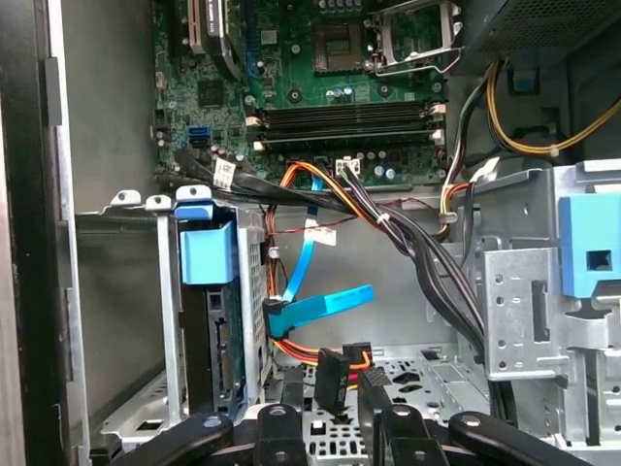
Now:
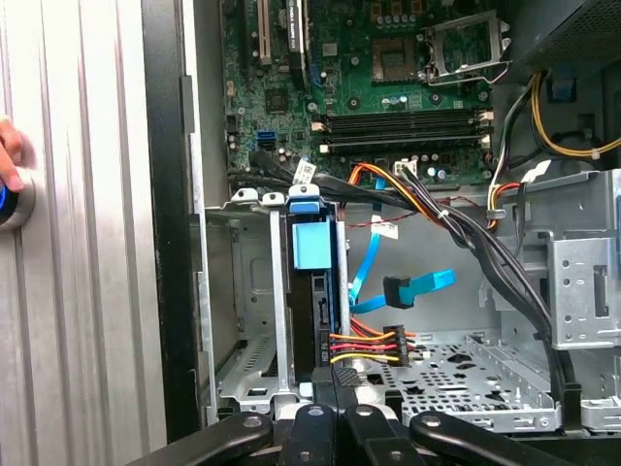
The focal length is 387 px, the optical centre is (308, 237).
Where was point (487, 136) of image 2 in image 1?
[438, 131]
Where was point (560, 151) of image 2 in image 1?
[517, 148]
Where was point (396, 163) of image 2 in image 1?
[337, 161]
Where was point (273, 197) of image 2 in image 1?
[158, 200]
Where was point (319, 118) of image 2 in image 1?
[253, 112]
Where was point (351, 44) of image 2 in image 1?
[292, 30]
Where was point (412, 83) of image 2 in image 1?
[359, 74]
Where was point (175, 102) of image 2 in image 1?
[34, 88]
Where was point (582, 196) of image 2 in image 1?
[527, 199]
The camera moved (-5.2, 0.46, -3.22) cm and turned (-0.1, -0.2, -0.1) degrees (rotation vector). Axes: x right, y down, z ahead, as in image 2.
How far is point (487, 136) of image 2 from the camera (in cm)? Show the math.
Match in image 1: (438, 131)
Lens distortion: small
Without the rotation = (438, 131) rotated by (0.1, 0.2, 0.1) degrees = (440, 130)
Shift in x = 440 − 487 = -47 px
Pixels from centre = 440 − 308 = 132 px
Depth = (focal length × move right − pixels from centre × move ahead) ÷ shift = (387 × (-5.2) − 132 × (-3.22)) ÷ (-47) = (-2012.4 − (-425.04)) ÷ (-47) = -1587.36 ÷ (-47) = 33.8 cm
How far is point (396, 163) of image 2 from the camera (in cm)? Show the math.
Match in image 1: (337, 161)
Lens distortion: small
Without the rotation = (337, 161) rotated by (0.1, 0.2, 0.1) degrees = (339, 160)
Shift in x = 339 − 396 = -57 px
Pixels from centre = 339 − 308 = 31 px
Depth = (focal length × move right − pixels from centre × move ahead) ÷ shift = (387 × (-5.2) − 31 × (-3.22)) ÷ (-57) = (-2012.4 − (-99.82)) ÷ (-57) = -1912.58 ÷ (-57) = 33.6 cm
